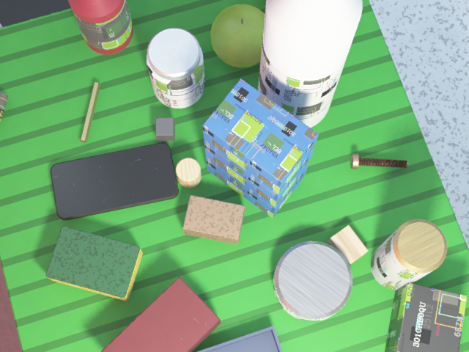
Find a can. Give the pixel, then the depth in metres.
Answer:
[312, 281], 0.849 metres

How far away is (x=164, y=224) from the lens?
0.90 meters

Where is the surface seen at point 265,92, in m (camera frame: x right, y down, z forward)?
(0.034, -0.093, 0.869)

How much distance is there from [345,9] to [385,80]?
0.27 meters

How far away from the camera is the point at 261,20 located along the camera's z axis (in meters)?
0.90

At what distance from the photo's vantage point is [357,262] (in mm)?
890

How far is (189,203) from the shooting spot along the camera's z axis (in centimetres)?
87.4

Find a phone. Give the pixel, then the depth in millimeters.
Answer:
(113,181), 905 millimeters

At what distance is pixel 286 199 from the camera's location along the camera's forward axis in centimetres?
90.2

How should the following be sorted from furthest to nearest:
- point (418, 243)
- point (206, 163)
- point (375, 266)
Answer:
point (206, 163) → point (375, 266) → point (418, 243)

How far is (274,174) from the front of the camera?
0.75 m

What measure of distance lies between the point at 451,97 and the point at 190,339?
117.0 cm

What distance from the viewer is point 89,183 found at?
35.59 inches

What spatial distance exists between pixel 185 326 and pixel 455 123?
1138 mm

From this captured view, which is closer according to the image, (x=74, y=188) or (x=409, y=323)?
(x=409, y=323)

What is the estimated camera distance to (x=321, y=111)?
35.10 inches

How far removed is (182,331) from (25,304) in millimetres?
189

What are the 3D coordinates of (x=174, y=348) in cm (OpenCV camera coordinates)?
(-6.2, 17.8, 81.0)

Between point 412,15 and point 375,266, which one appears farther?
point 412,15
